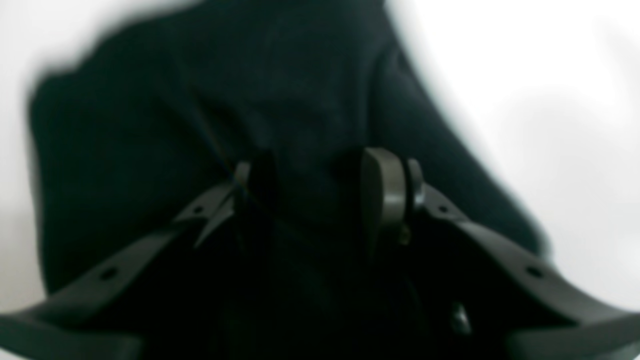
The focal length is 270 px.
sensor-to-pixel (120,202) distance - 120 mm
pixel (331,103) → pixel (120,202) length - 105 mm
camera depth of pixel (94,101) - 130 mm
distance from pixel (94,101) to pixel (562,179) - 230 mm
range to pixel (573,135) - 134 mm
pixel (442,50) vs pixel (331,103) nearer - pixel (331,103)
depth reading for pixel (147,32) - 137 mm
depth to pixel (562,179) - 130 mm
